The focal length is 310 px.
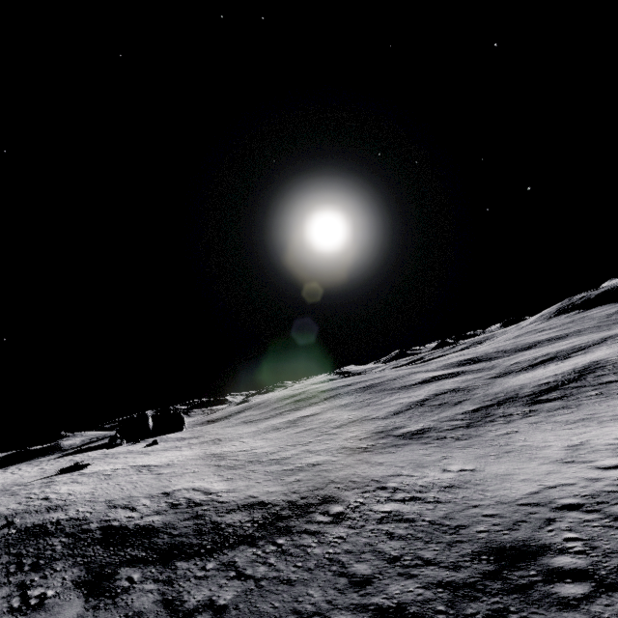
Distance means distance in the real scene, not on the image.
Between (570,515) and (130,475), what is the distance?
136 feet

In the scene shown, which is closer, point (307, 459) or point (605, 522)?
point (605, 522)

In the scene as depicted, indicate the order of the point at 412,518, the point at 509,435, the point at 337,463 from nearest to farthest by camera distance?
the point at 412,518 < the point at 509,435 < the point at 337,463

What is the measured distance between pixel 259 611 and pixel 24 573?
55.4 feet

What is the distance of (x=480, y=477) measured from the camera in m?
19.9

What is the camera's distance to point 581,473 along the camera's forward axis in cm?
1700

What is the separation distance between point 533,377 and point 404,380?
125 feet

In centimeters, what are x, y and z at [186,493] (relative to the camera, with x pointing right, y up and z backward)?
(-1140, -1726, -2884)

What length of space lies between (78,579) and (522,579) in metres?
23.4

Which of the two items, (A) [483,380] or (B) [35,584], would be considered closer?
(B) [35,584]

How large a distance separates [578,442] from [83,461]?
6716 cm

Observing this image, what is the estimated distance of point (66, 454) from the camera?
6438cm

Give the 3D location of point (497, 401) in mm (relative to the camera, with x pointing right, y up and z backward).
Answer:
(22757, -11117, -37250)

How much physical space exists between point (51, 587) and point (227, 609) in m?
11.9

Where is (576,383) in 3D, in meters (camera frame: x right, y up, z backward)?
(28.83, -8.05, -33.25)

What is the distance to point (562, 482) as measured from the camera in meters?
16.7

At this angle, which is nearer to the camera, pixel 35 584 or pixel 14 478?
pixel 35 584

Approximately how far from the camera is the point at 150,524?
933 inches

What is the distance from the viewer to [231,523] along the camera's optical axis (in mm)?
21938

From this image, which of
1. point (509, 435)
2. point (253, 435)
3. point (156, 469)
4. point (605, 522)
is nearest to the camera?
point (605, 522)

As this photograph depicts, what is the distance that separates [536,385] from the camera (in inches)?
1485

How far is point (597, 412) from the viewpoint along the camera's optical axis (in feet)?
82.5

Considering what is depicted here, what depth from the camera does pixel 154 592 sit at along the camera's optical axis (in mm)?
16406
